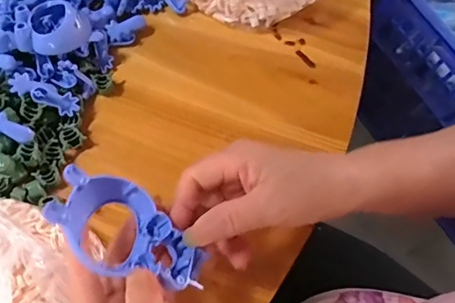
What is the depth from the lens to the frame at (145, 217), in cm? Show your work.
Edges: (49, 202), (202, 287)
Physical span parallel to the image plane ≈ 10.5 cm
Span in pixels = sqrt((202 - 49)^2 + (287 - 202)^2) = 175 px
Focal length ≈ 430 px
Distance = focal length * physical span / span in pixels = 430 * 10.5 / 175 = 25.8 cm
